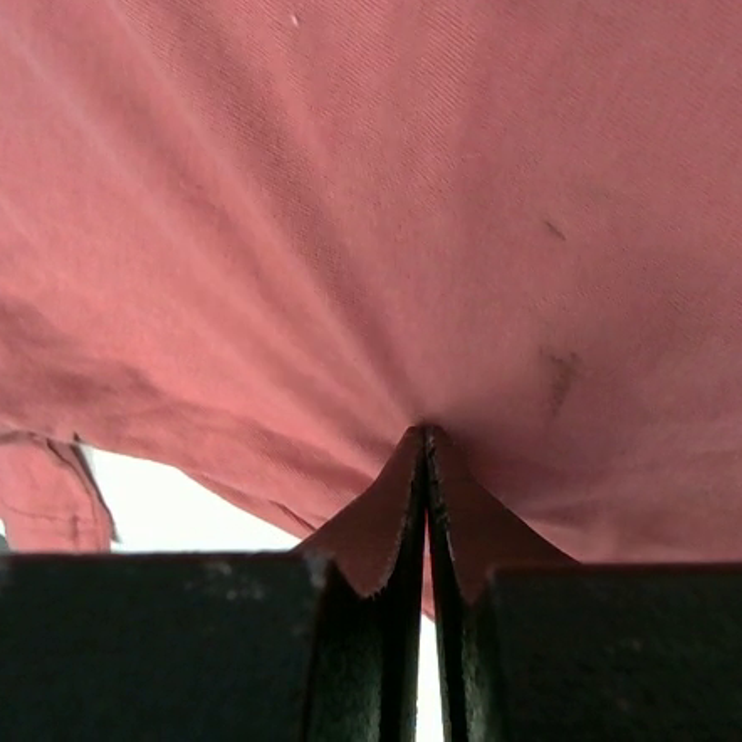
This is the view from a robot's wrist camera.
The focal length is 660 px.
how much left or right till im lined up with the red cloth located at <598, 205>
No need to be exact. 3 cm to the right.
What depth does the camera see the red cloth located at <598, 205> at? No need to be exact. About 10 cm.
